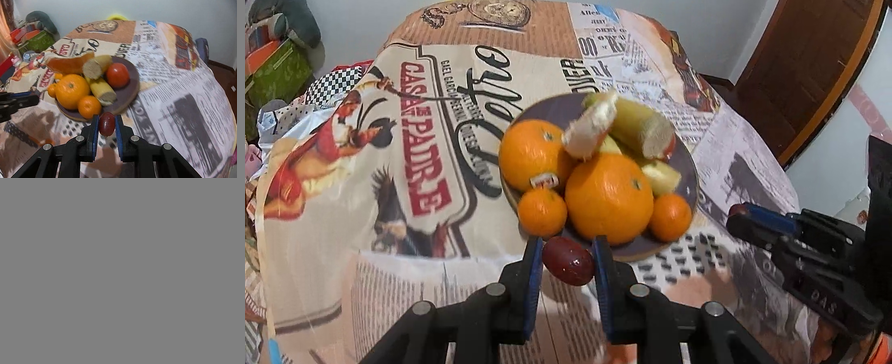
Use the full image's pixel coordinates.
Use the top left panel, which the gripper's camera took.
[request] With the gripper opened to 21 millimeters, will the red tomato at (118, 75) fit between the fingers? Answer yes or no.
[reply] No.
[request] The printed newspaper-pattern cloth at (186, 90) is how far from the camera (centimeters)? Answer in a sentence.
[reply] The printed newspaper-pattern cloth at (186, 90) is at a depth of 18.5 centimeters.
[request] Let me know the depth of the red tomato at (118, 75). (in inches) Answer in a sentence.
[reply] Measured from the camera, the red tomato at (118, 75) is 7.8 inches away.
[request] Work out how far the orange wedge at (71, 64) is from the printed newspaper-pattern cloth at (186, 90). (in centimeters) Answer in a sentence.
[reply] The actual distance between the orange wedge at (71, 64) and the printed newspaper-pattern cloth at (186, 90) is close to 24.9 centimeters.
